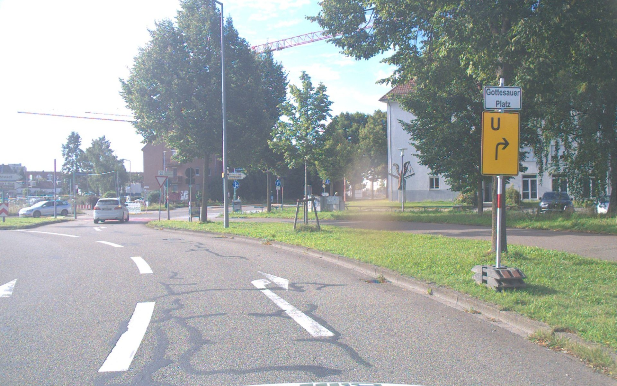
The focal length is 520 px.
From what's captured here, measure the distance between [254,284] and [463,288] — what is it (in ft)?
11.6

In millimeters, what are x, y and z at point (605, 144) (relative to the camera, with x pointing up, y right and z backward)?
(1837, 12444, -22119)

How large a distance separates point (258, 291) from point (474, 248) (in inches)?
217

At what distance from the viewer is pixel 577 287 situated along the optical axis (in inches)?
293

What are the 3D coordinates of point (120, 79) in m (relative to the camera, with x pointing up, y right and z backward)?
(5.26, -9.69, -25.99)

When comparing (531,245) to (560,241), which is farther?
(560,241)

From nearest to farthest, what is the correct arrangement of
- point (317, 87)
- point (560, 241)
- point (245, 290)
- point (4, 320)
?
point (4, 320), point (245, 290), point (560, 241), point (317, 87)

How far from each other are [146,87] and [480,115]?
20.6 m

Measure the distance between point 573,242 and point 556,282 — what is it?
6.68 meters

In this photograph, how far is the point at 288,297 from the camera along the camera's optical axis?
7764 millimetres

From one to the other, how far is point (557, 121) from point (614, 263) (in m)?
17.4

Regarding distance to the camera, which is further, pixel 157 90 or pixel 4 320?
pixel 157 90

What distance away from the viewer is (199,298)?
7.72 m

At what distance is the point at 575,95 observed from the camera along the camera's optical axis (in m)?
23.0

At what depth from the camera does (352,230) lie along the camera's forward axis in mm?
19057

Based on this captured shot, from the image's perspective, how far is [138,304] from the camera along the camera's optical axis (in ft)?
24.0

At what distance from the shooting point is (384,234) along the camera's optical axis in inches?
692

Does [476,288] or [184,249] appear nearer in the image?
[476,288]

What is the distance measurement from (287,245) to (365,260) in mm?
4844

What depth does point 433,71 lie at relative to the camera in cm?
1122

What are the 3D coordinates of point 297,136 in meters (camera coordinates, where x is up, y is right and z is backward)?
(1.89, -0.61, -19.14)

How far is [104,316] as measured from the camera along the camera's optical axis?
6572 millimetres

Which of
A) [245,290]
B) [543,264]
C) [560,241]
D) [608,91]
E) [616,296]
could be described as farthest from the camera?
[608,91]
